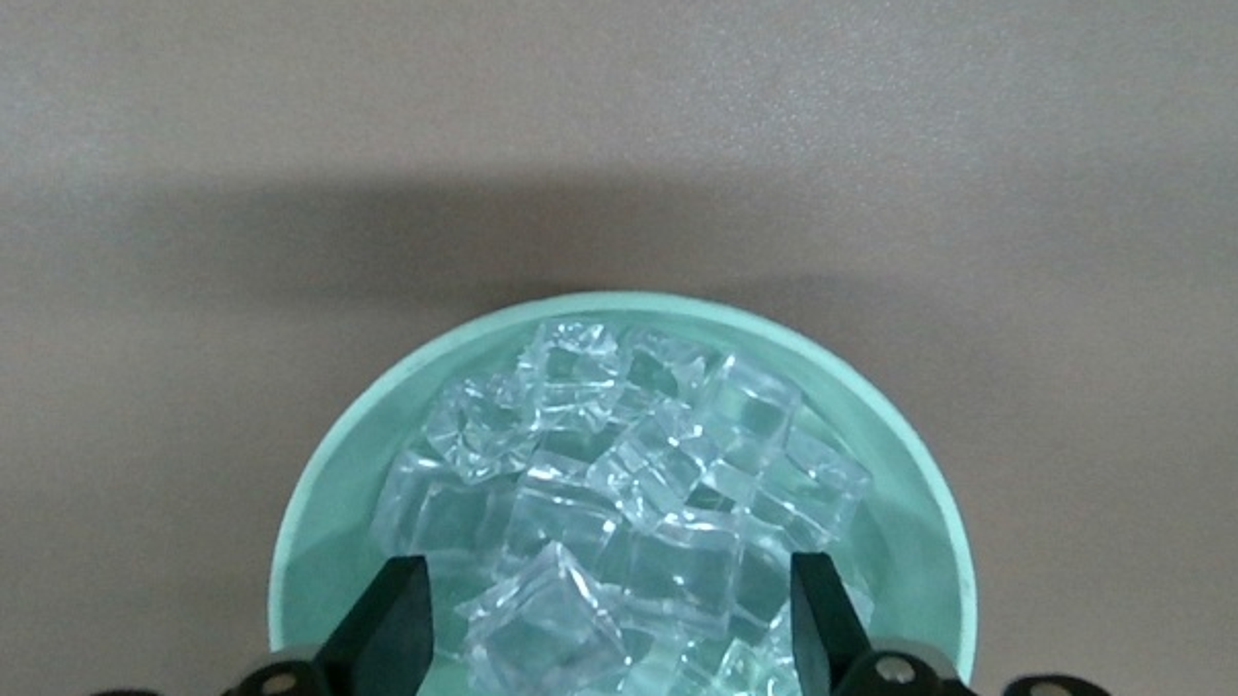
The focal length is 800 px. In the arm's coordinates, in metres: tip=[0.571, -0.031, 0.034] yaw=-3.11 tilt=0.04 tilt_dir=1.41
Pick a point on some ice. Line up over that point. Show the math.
Ice: pixel (616, 549)
Going straight down, the gripper lands at: (613, 546)
Gap right in the image ≈ 0.001 m
Gap up in the image ≈ -0.001 m
Image right, in the arm's axes = (cos(yaw), sin(yaw)) = (cos(-3.11), sin(-3.11)) = (-1.000, -0.032)
Image up, in the arm's axes = (-sin(yaw), cos(yaw)) = (0.032, -1.000)
Move = gap right × image right + gap up × image up = 0.001 × (-1.000, -0.032) + (-0.001) × (0.032, -1.000) = (-0.001, 0.001) m
Goal = tip + move = (0.571, -0.031) + (-0.001, 0.001) = (0.570, -0.030) m
Length of the move = √((-0.001)² + 0.001²) = 0.001 m
Lined up before moving (within 0.02 m)? 0.001 < 0.02, so yes
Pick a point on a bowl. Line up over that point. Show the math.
Bowl: pixel (329, 497)
Going straight down, the gripper lands at: (613, 546)
Gap right in the image ≈ -0.054 m
Gap up in the image ≈ 0.022 m
Image right, in the arm's axes = (cos(yaw), sin(yaw)) = (cos(-3.11), sin(-3.11)) = (-1.000, -0.032)
Image up, in the arm's axes = (-sin(yaw), cos(yaw)) = (0.032, -1.000)
Move = gap right × image right + gap up × image up = -0.054 × (-1.000, -0.032) + 0.022 × (0.032, -1.000) = (0.055, -0.020) m
Goal = tip + move = (0.571, -0.031) + (0.055, -0.020) = (0.626, -0.051) m
Length of the move = √(0.055² + (-0.020)²) = 0.059 m
Lined up before moving (within 0.02 m)? 0.059 ≥ 0.02, so no
